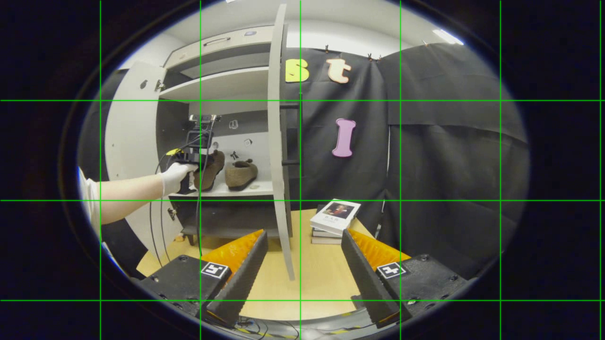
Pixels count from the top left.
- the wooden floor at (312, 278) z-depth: 40.9 centimetres
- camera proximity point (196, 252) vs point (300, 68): Point (196, 252)
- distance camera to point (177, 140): 49.3 centimetres
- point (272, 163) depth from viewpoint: 20.0 centimetres
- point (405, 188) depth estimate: 90.3 centimetres
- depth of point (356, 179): 107.6 centimetres
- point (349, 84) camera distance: 92.4 centimetres
